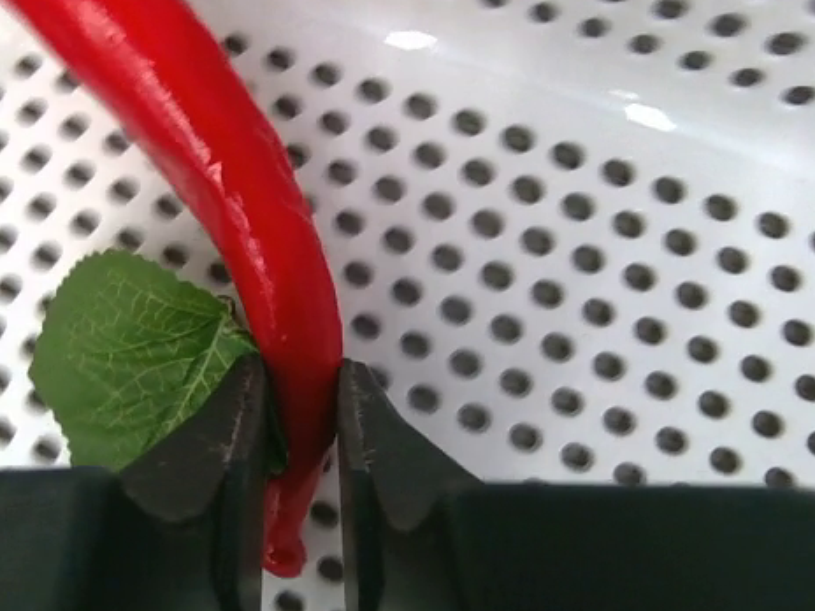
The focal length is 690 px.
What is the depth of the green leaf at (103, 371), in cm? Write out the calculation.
Real span: about 3.8 cm
Edges: (57, 419), (188, 284)
Span in the image = sqrt((188 - 57)^2 + (419 - 284)^2) = 188 px
Distance from the camera = focal length * real span / span in the image = 690 * 3.8 / 188 = 13.9 cm
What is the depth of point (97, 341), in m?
0.138
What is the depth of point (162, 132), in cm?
11.8
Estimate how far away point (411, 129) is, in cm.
15.6
